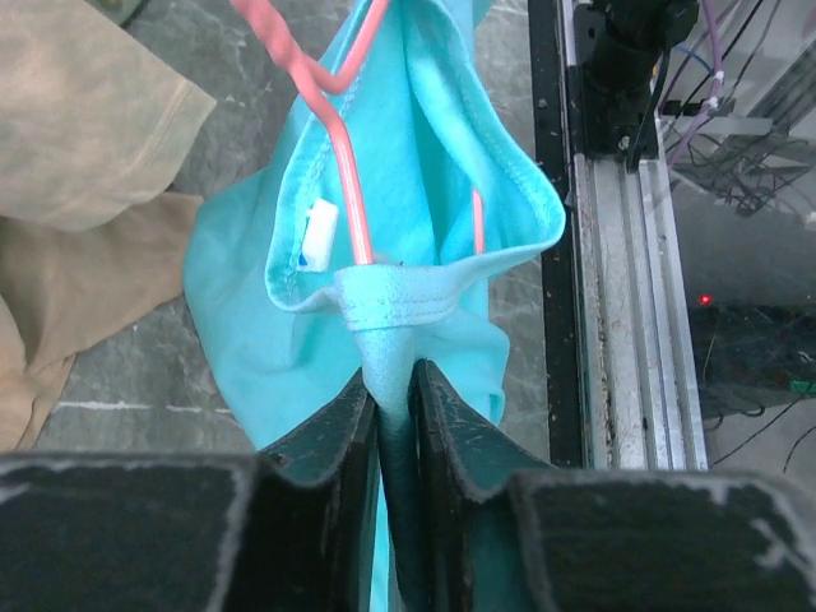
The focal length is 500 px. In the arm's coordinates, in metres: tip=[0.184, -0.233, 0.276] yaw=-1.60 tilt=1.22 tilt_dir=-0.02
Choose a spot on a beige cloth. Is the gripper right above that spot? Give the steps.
Beige cloth: pixel (100, 124)
Where the gripper would land: (411, 372)
Error right in the image: about -0.147 m
Error up in the image: about 0.128 m
Image right, in the arm's axes = (cos(yaw), sin(yaw)) = (cos(-1.60), sin(-1.60)) = (-0.029, -1.000)
Image up, in the arm's axes = (-sin(yaw), cos(yaw)) = (1.000, -0.029)
Move = error right * image right + error up * image up = -0.147 * (-0.029, -1.000) + 0.128 * (1.000, -0.029) = (0.132, 0.143) m
Target = tip + move = (0.184, -0.233) + (0.132, 0.143) = (0.316, -0.090) m
Distance to move = sqrt(0.132^2 + 0.143^2) = 0.195 m
Lined up (within 0.02 m)? 0.195 >= 0.02, so no
